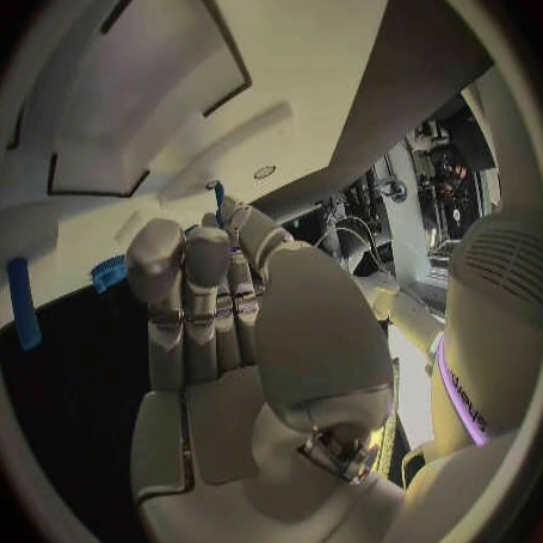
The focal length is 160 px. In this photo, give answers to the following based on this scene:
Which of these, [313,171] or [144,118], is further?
[313,171]

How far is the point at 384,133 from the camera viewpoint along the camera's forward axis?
0.496 feet

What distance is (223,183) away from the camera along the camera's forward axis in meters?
0.128

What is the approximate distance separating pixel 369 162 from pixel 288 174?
235mm

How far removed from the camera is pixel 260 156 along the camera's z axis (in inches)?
4.60

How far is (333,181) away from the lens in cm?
36.5

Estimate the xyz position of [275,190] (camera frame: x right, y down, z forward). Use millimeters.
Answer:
(6, -105, 247)

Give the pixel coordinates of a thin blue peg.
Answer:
[218, 198]

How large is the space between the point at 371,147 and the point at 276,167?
172 mm

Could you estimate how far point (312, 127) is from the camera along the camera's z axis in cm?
10.6

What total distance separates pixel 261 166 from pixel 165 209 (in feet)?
0.298

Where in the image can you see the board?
[308, 57]

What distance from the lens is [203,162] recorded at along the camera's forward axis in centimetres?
8.9

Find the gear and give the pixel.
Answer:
(109,270)

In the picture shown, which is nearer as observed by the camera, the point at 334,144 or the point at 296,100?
the point at 296,100

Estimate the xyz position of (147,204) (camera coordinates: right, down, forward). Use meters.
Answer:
(-0.095, -0.041, 0.097)

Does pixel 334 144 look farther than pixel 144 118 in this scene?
Yes

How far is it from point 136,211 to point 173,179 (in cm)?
4.2

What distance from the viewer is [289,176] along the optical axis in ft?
0.653

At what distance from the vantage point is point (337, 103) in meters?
0.084
